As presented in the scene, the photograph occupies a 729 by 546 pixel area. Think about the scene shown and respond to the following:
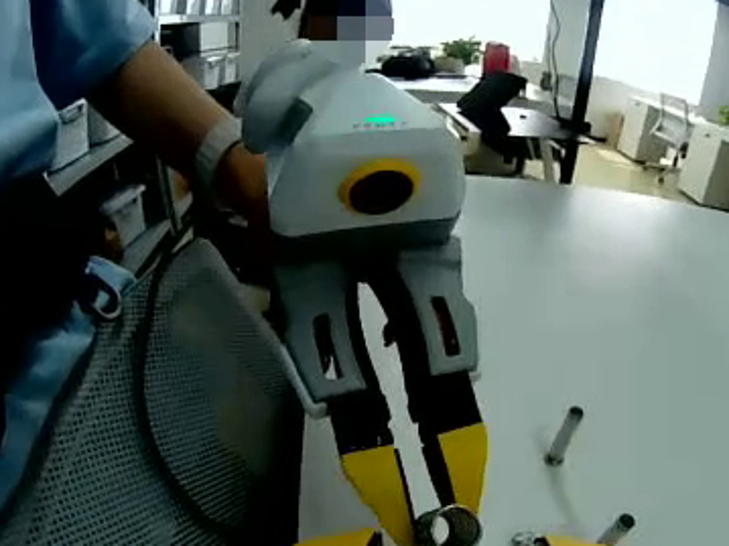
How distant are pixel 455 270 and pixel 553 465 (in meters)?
0.21

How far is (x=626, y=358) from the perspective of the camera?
0.38 meters

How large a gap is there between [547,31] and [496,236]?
4063mm

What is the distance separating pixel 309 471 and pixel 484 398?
16.1 cm

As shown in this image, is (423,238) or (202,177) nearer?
(423,238)

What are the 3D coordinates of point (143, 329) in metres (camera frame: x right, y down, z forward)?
(-0.143, 0.031, 0.249)

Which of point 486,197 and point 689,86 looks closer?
point 486,197

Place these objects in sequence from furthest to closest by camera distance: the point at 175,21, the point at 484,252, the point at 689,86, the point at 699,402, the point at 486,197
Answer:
the point at 689,86 > the point at 175,21 > the point at 486,197 > the point at 484,252 > the point at 699,402

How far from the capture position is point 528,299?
0.47 metres

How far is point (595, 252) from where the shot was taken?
574 millimetres

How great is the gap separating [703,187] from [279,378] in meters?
3.96

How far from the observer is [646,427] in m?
0.31

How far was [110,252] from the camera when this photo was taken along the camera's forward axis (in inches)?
65.39

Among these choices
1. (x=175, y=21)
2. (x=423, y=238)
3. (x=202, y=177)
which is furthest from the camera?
(x=175, y=21)

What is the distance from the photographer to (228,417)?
11.33 inches

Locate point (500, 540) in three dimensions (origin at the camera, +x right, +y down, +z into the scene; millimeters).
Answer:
(85, 178, 236)

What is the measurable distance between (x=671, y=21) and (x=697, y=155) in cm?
184.1

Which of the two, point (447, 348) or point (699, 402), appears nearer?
point (447, 348)

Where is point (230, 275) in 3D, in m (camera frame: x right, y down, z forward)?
(-0.109, -0.001, 0.337)

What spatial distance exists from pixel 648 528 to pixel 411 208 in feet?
0.95

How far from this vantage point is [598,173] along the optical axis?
3386 mm

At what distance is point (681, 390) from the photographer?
1.112 feet

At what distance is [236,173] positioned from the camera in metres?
0.23
